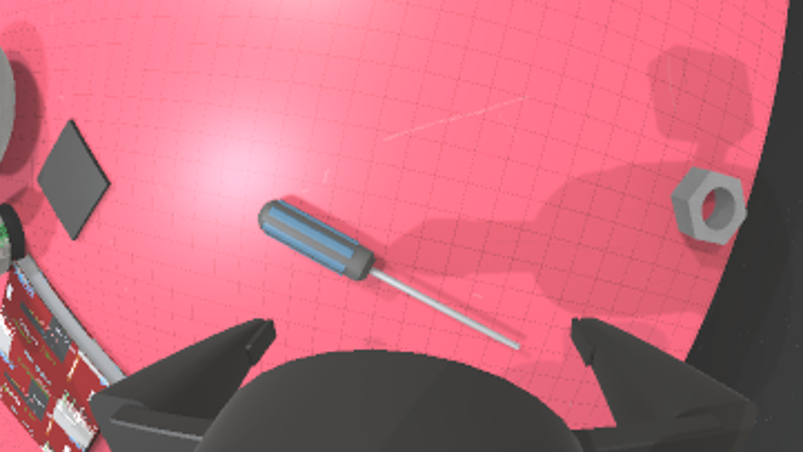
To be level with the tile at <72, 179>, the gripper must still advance 6.1 centimeters.
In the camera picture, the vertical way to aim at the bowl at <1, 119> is up.
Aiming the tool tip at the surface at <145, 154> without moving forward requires 14.5 centimeters to the left and 5.9 centimeters up.
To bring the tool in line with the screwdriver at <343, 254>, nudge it left.
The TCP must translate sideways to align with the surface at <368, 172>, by 2.6 centimeters to the left.
